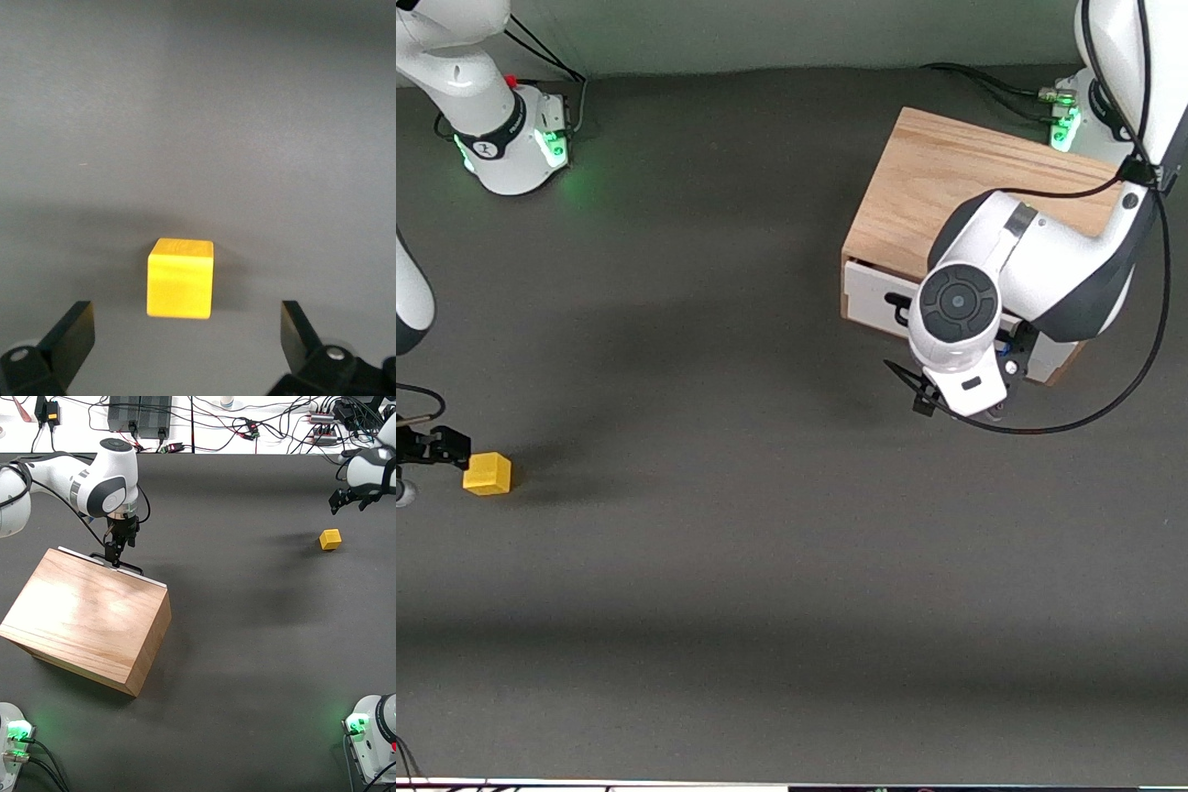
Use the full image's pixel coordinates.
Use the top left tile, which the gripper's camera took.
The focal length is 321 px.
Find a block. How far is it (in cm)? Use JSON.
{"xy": [179, 279], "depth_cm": 24.0}
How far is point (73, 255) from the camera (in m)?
0.292
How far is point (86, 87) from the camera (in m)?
0.274
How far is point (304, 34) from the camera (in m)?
0.269
